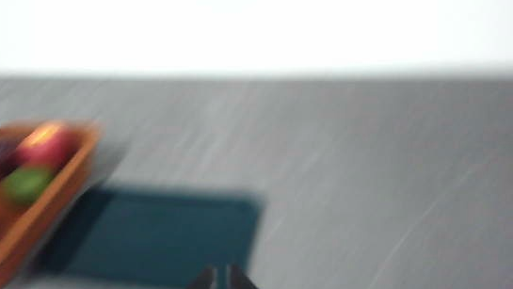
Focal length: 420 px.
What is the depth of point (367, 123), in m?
0.691
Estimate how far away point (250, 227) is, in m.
0.538
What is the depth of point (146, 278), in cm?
49.6
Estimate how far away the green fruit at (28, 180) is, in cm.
56.9
